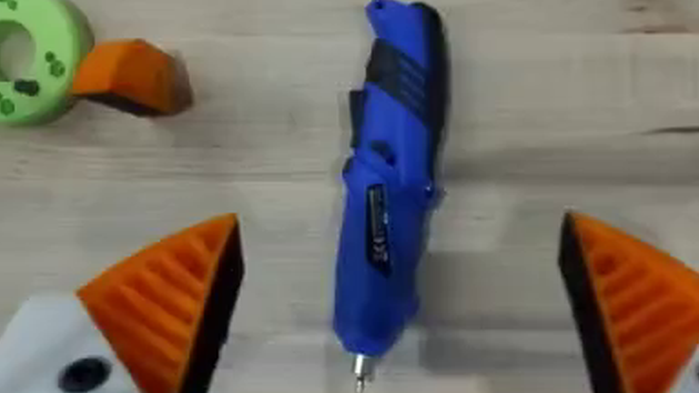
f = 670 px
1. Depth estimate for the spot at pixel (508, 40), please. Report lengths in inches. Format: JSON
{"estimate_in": 15.7}
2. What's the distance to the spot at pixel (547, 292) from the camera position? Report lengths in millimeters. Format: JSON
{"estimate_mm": 394}
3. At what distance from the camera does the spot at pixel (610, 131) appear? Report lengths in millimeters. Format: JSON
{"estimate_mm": 392}
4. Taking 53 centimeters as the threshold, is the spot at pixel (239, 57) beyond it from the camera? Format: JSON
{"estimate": false}
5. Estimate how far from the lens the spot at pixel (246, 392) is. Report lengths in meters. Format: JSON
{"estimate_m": 0.414}
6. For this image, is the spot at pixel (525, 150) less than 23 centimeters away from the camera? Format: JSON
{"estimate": false}
